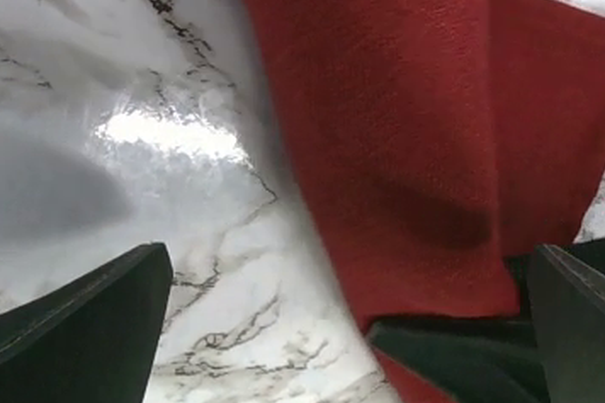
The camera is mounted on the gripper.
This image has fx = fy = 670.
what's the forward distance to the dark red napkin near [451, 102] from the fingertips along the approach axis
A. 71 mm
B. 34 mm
B. 34 mm

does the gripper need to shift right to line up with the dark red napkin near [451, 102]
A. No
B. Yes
B. Yes

